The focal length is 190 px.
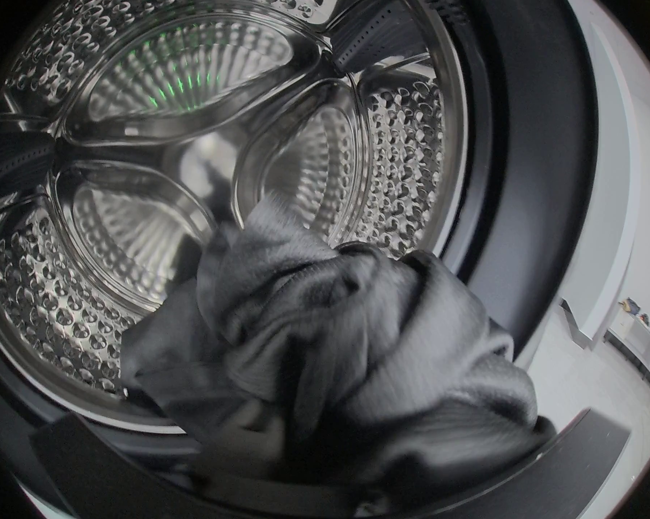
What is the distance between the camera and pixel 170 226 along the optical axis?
0.692 ft

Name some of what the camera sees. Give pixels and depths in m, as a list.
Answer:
- drum [182,132]: 0.162 m

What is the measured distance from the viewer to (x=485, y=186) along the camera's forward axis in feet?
0.27

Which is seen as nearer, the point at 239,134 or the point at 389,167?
the point at 239,134

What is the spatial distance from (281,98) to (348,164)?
0.16m

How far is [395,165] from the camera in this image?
0.26m

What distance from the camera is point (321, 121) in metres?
0.26

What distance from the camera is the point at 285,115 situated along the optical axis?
0.21m

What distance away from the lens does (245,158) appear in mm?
209

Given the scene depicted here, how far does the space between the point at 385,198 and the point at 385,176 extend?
0.04 metres

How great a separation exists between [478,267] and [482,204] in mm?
36

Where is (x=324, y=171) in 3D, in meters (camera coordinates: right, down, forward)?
(-0.001, -0.157, 0.316)

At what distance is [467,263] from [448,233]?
0.02 m

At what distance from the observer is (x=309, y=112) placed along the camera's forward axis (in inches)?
9.34

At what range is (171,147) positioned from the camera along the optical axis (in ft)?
0.54

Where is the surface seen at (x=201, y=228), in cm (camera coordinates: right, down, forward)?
(-16.5, -4.2, 22.2)

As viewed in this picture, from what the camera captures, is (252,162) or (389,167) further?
(389,167)

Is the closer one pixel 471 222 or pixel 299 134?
pixel 471 222
